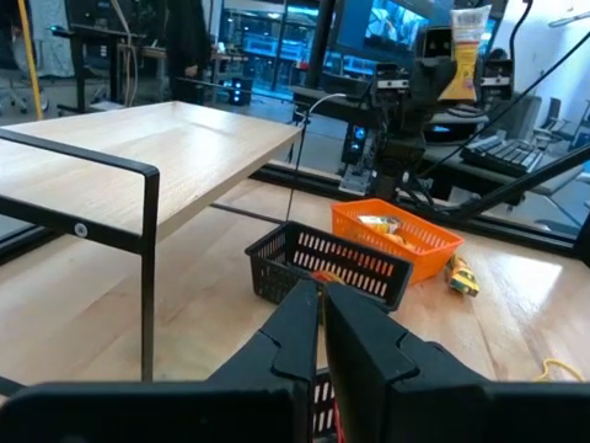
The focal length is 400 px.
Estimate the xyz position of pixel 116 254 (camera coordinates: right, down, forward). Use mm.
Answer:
(-207, 38, 452)

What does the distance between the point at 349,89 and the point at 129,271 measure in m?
0.960

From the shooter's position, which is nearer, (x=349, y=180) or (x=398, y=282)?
(x=398, y=282)

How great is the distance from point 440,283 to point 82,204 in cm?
45.7

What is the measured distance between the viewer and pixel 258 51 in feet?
12.545

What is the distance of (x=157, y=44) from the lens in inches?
140.11

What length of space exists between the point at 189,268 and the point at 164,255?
0.134ft

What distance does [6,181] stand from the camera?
0.224 m

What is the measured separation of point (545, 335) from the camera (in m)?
0.468

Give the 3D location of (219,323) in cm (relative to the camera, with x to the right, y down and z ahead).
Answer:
(-7.3, 9.7, 37.8)

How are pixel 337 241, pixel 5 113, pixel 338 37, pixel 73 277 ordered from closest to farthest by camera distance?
pixel 73 277 → pixel 337 241 → pixel 338 37 → pixel 5 113

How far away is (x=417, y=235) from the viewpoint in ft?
1.914

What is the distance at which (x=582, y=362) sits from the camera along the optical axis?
43.1 centimetres

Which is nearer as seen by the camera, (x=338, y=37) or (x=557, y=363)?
(x=557, y=363)

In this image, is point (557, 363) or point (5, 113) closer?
point (557, 363)

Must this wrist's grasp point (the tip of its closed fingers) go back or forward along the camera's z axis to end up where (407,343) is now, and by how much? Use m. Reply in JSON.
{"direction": "back", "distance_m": 0.039}

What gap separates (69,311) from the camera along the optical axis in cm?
35.1

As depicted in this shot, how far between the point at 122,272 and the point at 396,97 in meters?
0.415

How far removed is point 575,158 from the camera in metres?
0.696

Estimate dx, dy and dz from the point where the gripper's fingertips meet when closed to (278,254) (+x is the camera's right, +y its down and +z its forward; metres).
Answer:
(-0.026, 0.019, 0.370)

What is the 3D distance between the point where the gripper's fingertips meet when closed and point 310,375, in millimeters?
48

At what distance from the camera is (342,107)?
1.159 m

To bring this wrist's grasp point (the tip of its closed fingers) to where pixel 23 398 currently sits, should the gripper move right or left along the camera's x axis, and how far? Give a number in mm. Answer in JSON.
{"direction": "left", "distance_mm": 30}

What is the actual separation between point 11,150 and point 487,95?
0.542 meters

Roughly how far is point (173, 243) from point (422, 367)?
0.473 m

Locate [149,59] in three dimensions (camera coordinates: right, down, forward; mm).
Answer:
(-1327, -1472, 3570)

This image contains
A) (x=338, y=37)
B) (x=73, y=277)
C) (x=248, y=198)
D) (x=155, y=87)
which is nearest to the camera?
(x=73, y=277)
